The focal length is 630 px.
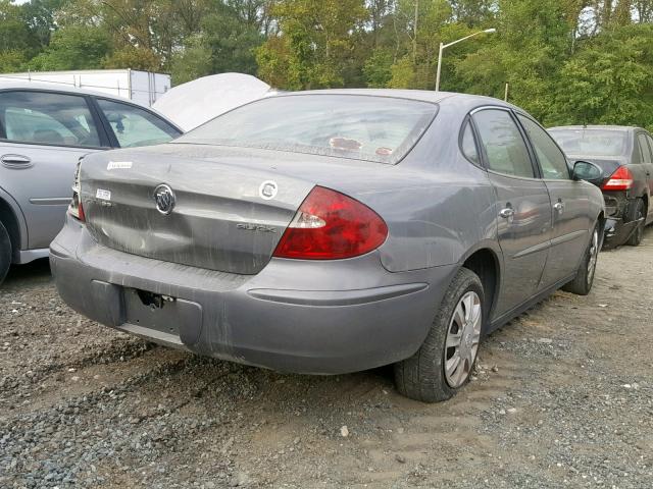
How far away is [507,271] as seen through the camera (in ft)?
11.1

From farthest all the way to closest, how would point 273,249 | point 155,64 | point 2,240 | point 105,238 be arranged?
point 155,64
point 2,240
point 105,238
point 273,249

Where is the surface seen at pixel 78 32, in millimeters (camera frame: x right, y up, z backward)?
(-25163, 21546, -64062)

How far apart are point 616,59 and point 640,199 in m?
19.8

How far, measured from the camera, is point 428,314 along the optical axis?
8.73 ft

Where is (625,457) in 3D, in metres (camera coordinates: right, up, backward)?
(1.25, -0.89, -2.63)

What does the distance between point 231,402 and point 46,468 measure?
844 millimetres

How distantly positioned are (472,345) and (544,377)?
56cm

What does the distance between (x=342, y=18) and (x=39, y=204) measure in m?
48.3

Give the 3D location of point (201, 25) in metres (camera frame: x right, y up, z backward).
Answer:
(-13.50, 23.64, -68.31)

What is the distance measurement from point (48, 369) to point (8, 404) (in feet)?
1.30

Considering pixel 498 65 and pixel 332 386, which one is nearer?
pixel 332 386

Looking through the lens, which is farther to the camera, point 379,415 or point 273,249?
point 379,415

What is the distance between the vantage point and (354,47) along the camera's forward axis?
55.2 meters

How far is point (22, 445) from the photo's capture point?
247 centimetres

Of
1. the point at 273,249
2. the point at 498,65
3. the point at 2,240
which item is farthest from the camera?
the point at 498,65

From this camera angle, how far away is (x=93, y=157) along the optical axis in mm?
2939

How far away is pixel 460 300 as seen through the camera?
2947 mm

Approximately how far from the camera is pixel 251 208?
2.38 metres

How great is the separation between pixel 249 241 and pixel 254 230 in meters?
0.05

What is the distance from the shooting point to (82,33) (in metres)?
64.1

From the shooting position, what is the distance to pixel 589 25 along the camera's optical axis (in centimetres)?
2911

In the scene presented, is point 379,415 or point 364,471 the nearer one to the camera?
point 364,471
